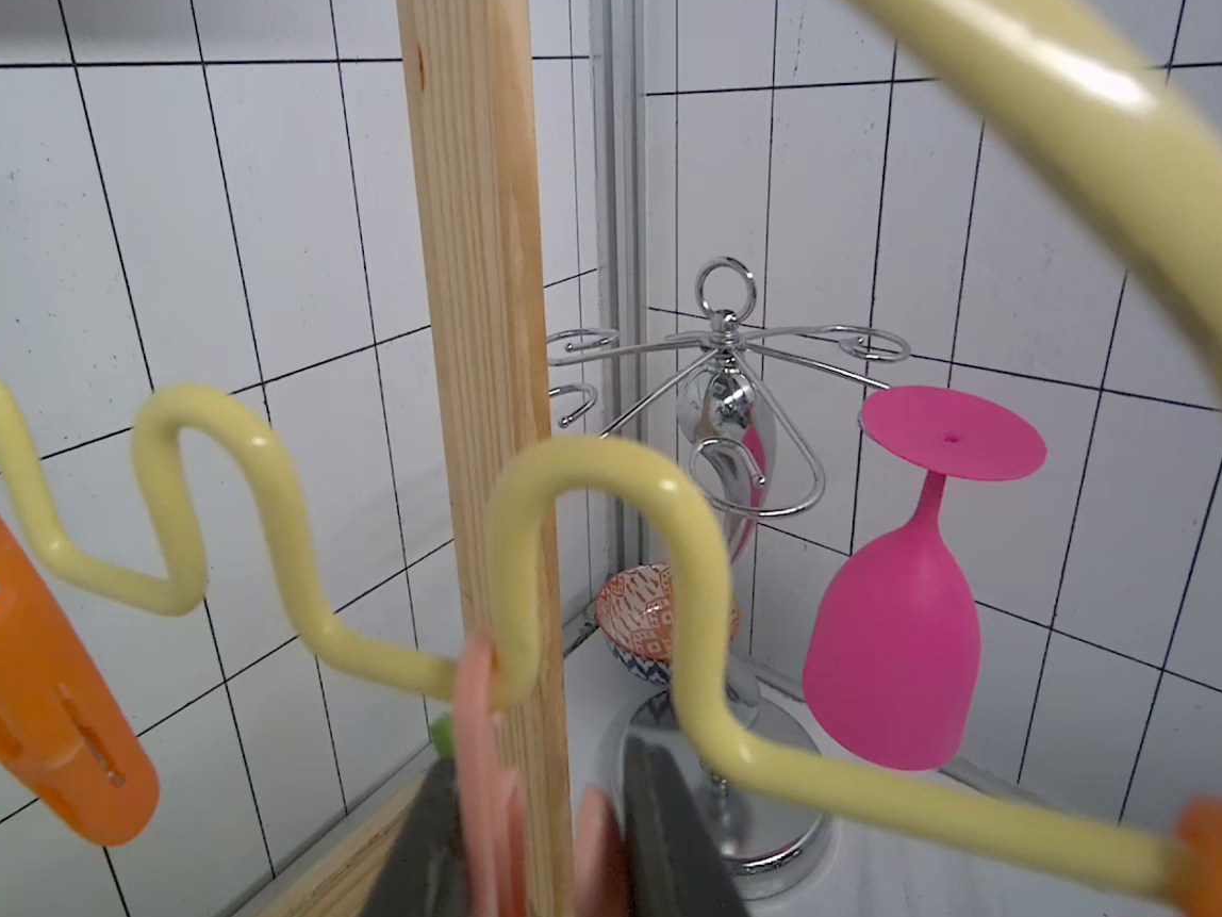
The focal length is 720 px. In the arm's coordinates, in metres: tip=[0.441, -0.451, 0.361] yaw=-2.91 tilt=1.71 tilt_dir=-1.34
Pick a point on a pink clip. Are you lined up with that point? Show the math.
Pink clip: at (489, 783)
Where the gripper would land if it went straight down: (534, 779)
Gap right in the image ≈ -0.004 m
Gap up in the image ≈ -0.018 m
Image right, in the arm's axes = (cos(yaw), sin(yaw)) = (cos(-2.91), sin(-2.91)) = (-0.973, -0.230)
Image up, in the arm's axes = (-sin(yaw), cos(yaw)) = (0.230, -0.973)
Move = gap right × image right + gap up × image up = -0.004 × (-0.973, -0.230) + (-0.018) × (0.230, -0.973) = (0.000, 0.018) m
Target = tip + move = (0.441, -0.451) + (0.000, 0.018) = (0.441, -0.433) m
Length of the move = √(0.000² + 0.018²) = 0.018 m
Lined up (within 0.02 m)? 0.018 < 0.02, so yes
